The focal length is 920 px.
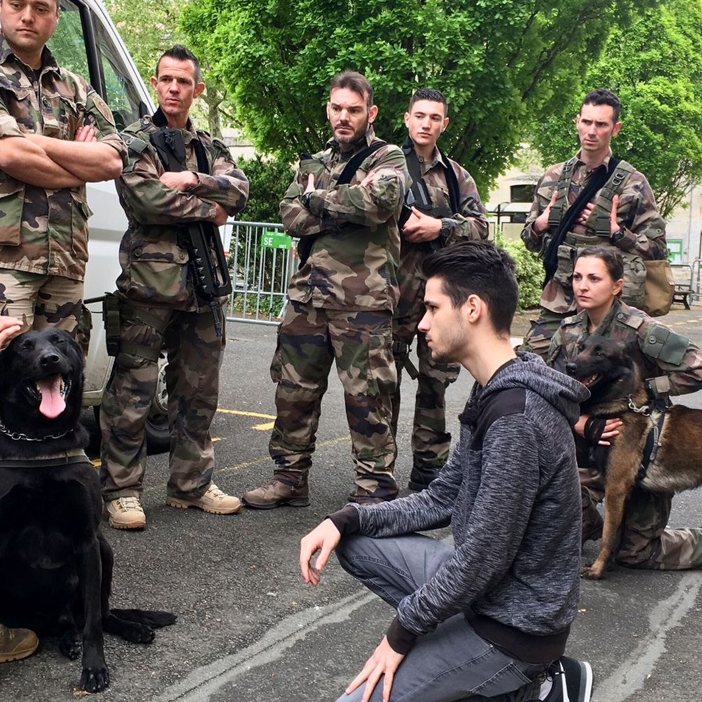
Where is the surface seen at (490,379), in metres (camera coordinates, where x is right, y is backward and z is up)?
(0.40, -2.64, -0.08)

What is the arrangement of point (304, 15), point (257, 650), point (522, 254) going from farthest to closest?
point (522, 254) → point (304, 15) → point (257, 650)

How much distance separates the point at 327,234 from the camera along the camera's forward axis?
4964mm

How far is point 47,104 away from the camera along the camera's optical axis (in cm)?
396

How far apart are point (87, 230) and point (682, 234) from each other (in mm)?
33899

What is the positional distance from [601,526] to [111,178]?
2.87m

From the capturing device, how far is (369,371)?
4871 millimetres

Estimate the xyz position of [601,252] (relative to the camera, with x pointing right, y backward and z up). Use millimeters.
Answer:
(1215, -4435, 478)

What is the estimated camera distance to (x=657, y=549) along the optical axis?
4.44 m

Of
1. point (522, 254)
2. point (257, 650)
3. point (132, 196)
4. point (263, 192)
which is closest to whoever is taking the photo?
point (257, 650)

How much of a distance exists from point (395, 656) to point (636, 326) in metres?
2.47

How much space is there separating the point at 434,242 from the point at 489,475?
315cm

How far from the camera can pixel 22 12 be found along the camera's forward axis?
377cm

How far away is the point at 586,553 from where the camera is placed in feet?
15.2

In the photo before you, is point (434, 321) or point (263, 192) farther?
point (263, 192)

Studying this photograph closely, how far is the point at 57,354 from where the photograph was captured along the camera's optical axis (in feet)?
10.5

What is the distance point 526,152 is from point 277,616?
2966cm

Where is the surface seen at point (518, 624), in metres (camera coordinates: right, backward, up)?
(0.46, -2.49, -0.74)

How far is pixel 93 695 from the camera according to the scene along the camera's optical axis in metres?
2.93

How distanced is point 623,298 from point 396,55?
7.67 metres

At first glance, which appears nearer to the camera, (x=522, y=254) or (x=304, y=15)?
(x=304, y=15)

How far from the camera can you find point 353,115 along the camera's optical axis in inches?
192

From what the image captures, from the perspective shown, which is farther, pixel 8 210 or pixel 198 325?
pixel 198 325
